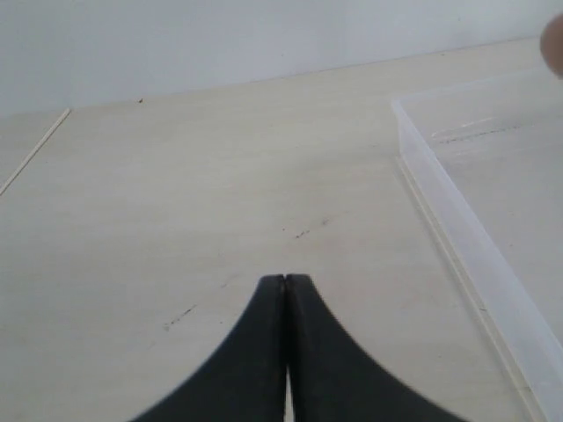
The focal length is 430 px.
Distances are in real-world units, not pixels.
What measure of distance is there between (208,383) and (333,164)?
15.38 inches

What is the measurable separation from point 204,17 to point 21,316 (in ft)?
1.444

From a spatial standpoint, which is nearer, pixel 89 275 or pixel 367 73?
pixel 89 275

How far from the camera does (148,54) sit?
0.635m

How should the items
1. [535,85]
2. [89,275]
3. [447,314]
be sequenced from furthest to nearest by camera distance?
1. [535,85]
2. [89,275]
3. [447,314]

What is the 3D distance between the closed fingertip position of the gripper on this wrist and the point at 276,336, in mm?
34

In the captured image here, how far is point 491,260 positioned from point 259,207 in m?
0.210

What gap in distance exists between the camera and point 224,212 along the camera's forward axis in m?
0.415

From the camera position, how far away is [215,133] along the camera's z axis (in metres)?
0.547

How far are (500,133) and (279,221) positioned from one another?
9.65 inches

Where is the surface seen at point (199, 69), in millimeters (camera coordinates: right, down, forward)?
(-120, -182, 649)

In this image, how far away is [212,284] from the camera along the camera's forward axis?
0.343 metres

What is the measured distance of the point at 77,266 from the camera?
0.385 meters

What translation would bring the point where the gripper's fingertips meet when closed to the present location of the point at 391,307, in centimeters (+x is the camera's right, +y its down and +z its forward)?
(7.5, 4.8, 18.0)

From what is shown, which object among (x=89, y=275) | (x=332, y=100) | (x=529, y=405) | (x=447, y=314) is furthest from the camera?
(x=332, y=100)

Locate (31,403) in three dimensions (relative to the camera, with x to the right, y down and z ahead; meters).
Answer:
(-0.162, 0.138, 0.284)

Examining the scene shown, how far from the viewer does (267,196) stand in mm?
423

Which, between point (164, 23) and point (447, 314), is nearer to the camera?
point (447, 314)

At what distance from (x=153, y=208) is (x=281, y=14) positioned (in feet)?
1.117

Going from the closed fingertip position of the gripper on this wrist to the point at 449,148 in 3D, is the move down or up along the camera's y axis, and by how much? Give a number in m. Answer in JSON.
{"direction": "up", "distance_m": 0.076}

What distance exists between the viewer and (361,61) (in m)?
0.647

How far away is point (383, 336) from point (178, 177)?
0.286 meters

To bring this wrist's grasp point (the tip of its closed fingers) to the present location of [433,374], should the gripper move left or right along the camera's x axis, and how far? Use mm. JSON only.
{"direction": "right", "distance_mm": 89}

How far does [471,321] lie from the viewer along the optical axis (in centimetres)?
28.2

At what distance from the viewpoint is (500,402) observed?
0.786 feet

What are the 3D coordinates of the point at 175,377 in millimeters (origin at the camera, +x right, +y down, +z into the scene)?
(-68, 121, 283)

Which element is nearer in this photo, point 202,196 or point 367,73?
point 202,196
